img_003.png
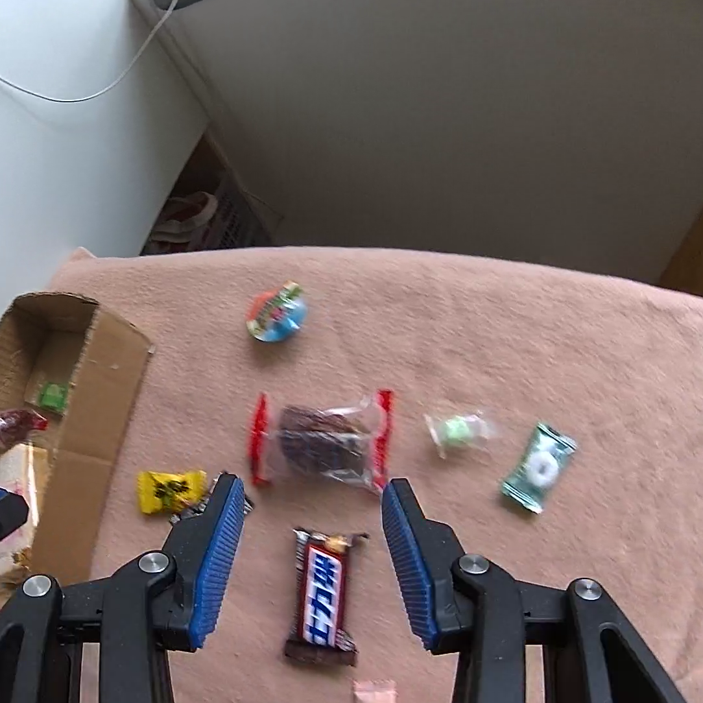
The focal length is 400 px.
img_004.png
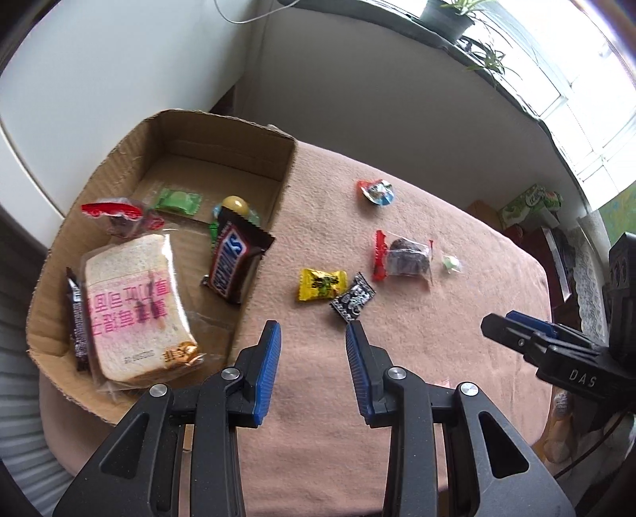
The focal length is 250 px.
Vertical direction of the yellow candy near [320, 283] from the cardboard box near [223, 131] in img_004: down
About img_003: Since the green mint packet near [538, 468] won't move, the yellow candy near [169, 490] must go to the right in the image to meet it.
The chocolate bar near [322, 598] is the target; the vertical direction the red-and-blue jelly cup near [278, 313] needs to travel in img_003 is down.
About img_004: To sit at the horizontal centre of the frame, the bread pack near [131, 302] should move right.
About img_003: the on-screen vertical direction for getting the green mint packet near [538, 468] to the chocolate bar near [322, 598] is down
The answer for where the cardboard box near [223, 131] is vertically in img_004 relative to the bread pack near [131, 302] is up.
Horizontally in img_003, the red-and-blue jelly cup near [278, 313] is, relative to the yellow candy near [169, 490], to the right.
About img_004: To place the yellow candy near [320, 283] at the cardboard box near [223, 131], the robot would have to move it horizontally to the left in the image.
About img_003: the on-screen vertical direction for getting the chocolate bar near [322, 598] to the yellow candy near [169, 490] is up
